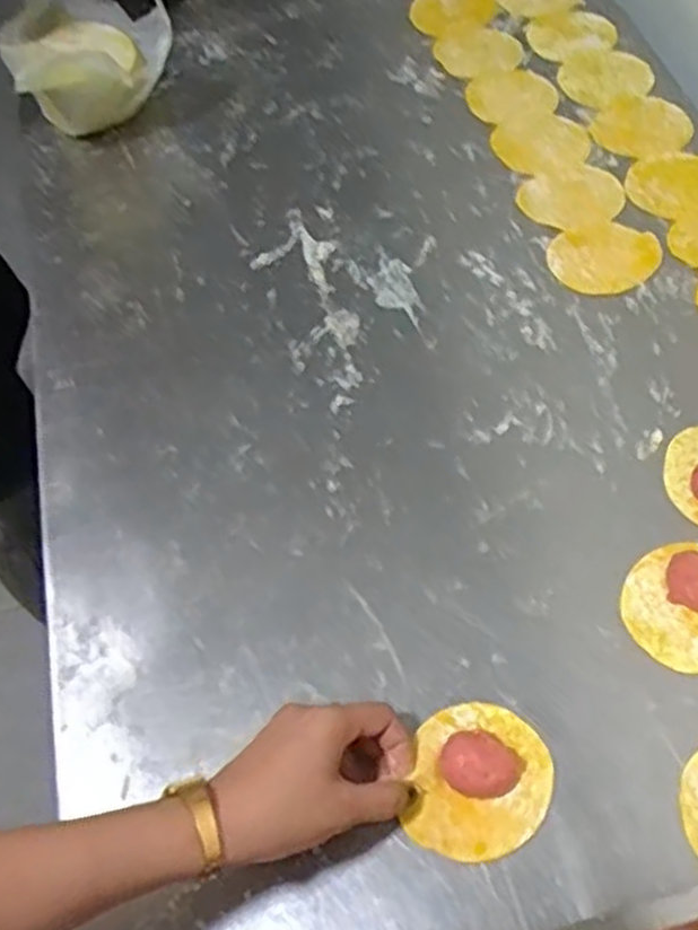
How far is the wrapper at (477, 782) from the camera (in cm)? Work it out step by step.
Opposite edges: (477, 701), (477, 864)
Physical span: about 8.9 cm
Span in pixels = 864 - 701 = 163 px
Focal length: about 900 px
Distance from the camera = focal length * physical span / span in pixels = 900 * 8.9 / 163 = 49.1 cm
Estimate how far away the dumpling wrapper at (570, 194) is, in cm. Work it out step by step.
Opposite edges: (518, 207), (622, 186)
Physical span: about 9.1 cm
Span in pixels = sqrt((622 - 518)^2 + (207 - 186)^2) = 106 px
Distance from the camera = focal length * physical span / span in pixels = 900 * 9.1 / 106 = 77.3 cm
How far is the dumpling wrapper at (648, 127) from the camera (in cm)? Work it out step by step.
Opposite edges: (590, 133), (691, 120)
Physical span: about 9.2 cm
Span in pixels = sqrt((691 - 590)^2 + (133 - 120)^2) = 102 px
Distance from the camera = focal length * physical span / span in pixels = 900 * 9.2 / 102 = 81.2 cm
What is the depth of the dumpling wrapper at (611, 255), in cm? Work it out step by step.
Opposite edges: (546, 265), (663, 253)
Physical span: about 9.5 cm
Span in pixels = sqrt((663 - 546)^2 + (265 - 253)^2) = 118 px
Distance from the camera = focal length * physical span / span in pixels = 900 * 9.5 / 118 = 72.5 cm
